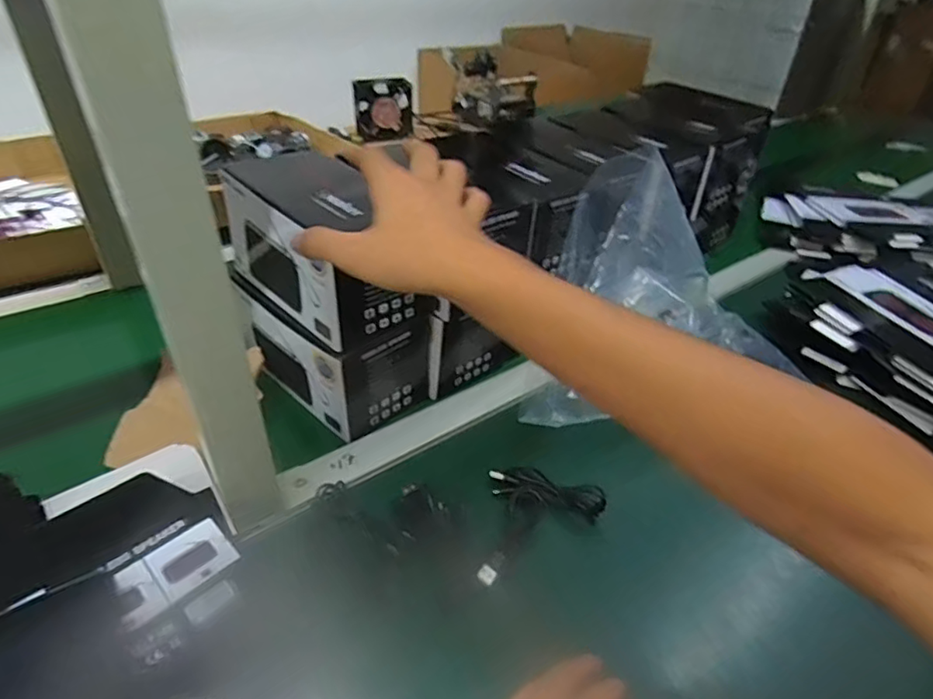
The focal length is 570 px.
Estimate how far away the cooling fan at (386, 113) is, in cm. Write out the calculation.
Edge pixels: (382, 78), (382, 141)
Actual span ≈ 13.6 cm
Span in the image = 141 - 78 = 63 px
Depth = focal length · actual span / span in the image = 570 · 13.6 / 63 = 123.0 cm
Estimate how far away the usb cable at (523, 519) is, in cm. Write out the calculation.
Edge pixels: (493, 495), (606, 495)
Actual span ≈ 9.3 cm
Span in the image = 606 - 493 = 113 px
Depth = focal length · actual span / span in the image = 570 · 9.3 / 113 = 46.9 cm
